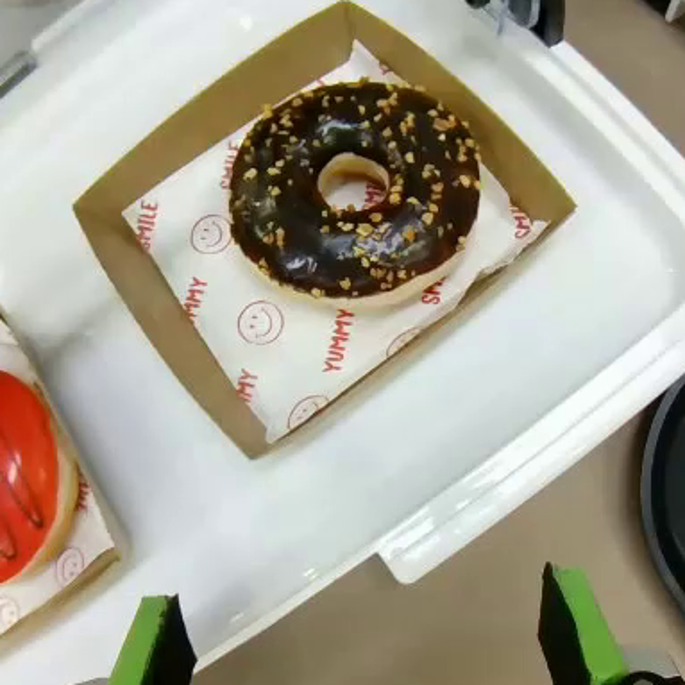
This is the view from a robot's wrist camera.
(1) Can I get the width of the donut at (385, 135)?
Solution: 8.8cm
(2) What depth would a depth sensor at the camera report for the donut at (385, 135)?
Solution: 21.7cm
